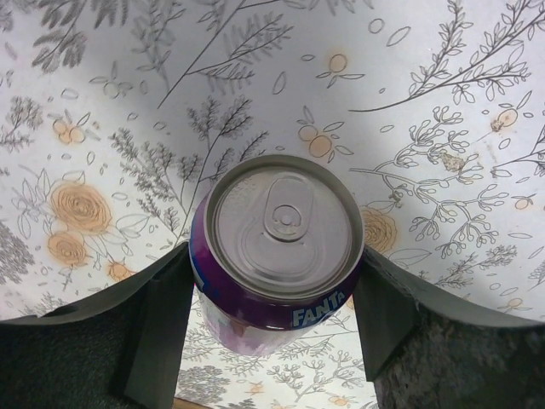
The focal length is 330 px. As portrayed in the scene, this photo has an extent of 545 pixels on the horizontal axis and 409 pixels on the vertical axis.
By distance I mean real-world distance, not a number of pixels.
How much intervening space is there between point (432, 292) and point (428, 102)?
0.361 feet

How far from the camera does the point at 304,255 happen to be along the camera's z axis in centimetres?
10.6

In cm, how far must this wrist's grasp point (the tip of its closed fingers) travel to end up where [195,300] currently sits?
12.5

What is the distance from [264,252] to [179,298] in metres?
0.048

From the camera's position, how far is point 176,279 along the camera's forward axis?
12.6 cm

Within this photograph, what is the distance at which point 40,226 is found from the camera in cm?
22.5

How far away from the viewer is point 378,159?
0.597 feet

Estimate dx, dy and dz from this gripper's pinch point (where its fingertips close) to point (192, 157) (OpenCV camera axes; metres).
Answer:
(-0.046, -0.048, 0.040)

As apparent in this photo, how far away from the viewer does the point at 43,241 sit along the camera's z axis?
0.759 ft

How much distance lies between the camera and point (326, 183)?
12.3cm

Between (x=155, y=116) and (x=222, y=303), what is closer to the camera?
(x=222, y=303)

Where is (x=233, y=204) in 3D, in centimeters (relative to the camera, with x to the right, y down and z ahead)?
(-1.4, -0.1, 11.1)

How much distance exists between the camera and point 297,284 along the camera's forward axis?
0.333ft

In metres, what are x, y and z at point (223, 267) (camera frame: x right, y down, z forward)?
(-0.016, 0.018, 0.100)

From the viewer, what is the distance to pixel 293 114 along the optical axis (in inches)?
6.81

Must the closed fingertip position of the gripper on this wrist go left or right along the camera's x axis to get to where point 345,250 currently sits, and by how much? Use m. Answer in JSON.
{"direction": "right", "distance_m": 0.024}

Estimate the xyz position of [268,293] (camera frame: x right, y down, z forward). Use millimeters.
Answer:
(-2, 25, 99)

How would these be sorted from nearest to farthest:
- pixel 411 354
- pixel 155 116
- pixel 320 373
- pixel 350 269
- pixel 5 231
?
1. pixel 411 354
2. pixel 350 269
3. pixel 155 116
4. pixel 5 231
5. pixel 320 373

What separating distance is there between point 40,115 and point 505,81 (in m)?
0.242

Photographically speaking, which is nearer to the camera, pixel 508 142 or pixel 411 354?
pixel 411 354

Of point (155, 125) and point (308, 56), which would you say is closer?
point (308, 56)

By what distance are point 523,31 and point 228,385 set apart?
326 mm

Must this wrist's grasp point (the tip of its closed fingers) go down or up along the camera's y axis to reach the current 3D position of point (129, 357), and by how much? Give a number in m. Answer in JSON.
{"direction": "down", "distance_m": 0.020}

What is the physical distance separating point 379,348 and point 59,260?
0.231m

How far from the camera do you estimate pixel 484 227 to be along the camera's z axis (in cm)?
19.8

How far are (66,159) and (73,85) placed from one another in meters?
0.046

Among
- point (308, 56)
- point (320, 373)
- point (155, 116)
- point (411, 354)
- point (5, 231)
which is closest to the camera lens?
point (411, 354)
